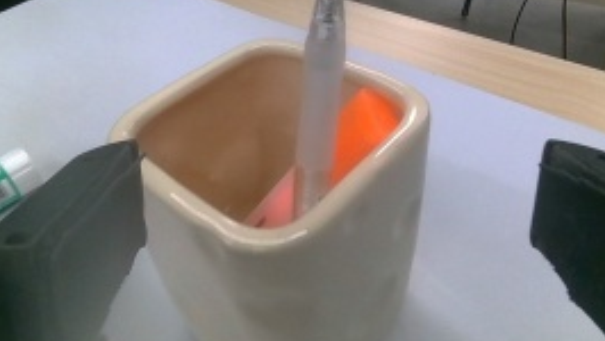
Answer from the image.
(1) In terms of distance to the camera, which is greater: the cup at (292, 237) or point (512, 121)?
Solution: point (512, 121)
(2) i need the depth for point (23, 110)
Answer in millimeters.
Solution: 346 millimeters
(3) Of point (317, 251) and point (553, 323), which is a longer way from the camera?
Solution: point (553, 323)
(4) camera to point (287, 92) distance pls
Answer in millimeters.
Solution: 193 millimeters
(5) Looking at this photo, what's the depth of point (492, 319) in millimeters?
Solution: 216 millimeters
